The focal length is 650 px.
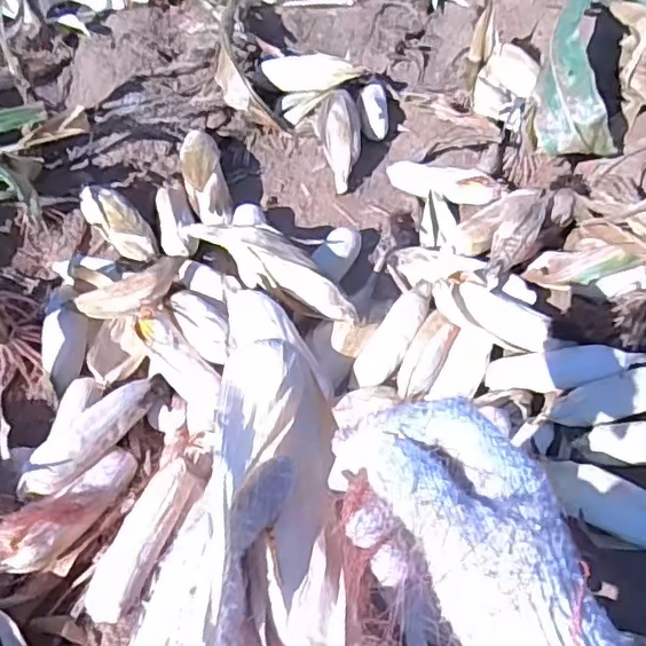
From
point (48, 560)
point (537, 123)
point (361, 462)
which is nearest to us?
point (361, 462)

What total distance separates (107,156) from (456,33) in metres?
0.780

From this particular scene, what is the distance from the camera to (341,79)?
1.226 meters

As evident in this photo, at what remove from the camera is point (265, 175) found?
3.831 feet

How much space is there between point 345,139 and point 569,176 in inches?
14.88

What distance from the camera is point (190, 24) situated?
1.467 metres

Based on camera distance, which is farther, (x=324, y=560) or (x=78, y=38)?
(x=78, y=38)

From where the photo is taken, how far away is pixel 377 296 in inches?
38.73

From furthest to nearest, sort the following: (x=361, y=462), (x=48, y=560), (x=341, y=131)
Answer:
(x=341, y=131) → (x=48, y=560) → (x=361, y=462)

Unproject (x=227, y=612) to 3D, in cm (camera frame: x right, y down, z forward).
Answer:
(-4.2, 12.8, 28.7)

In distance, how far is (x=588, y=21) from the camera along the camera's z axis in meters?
1.278

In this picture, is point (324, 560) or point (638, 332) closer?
point (324, 560)

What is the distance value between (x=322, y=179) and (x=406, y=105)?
0.258 m

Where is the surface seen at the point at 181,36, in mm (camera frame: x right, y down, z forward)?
(-319, -647, 1464)

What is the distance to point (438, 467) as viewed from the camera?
10.82 inches

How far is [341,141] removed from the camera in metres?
1.132

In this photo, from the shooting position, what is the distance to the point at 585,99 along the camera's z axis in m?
0.947

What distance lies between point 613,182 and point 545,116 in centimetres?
14.7

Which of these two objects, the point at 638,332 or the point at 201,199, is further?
the point at 201,199

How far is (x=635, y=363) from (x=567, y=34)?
507mm

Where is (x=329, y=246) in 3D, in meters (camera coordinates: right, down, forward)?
(0.010, -0.116, 0.993)

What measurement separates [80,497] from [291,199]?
61.3cm

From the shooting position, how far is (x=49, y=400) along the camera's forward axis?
902 millimetres
